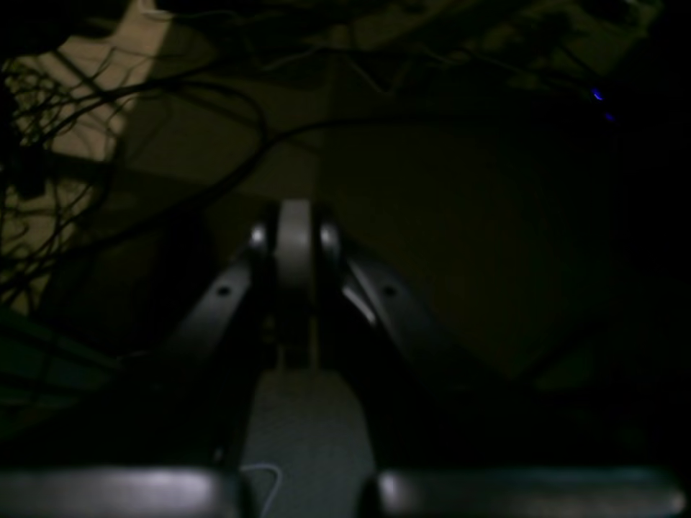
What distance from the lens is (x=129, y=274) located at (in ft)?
2.044

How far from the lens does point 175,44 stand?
694 millimetres

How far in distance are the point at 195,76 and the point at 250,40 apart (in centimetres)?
12.3

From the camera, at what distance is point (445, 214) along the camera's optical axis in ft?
2.214

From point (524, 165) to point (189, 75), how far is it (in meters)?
0.603

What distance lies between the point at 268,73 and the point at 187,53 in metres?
0.155

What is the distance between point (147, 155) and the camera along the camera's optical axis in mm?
650

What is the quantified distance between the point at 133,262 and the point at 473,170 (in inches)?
23.08

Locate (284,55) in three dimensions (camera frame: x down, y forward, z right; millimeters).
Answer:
(-384, 733, -116)

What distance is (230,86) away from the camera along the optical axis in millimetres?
712

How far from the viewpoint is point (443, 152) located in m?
0.682

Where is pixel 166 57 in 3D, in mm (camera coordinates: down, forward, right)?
(-372, 692, -330)

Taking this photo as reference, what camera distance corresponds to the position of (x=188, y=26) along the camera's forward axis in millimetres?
697

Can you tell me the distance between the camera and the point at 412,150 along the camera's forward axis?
0.686 meters

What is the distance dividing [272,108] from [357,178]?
8.08 inches

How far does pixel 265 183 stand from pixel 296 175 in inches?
2.16

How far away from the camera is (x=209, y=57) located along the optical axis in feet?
2.342

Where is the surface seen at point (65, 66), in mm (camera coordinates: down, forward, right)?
(-348, 655, -504)
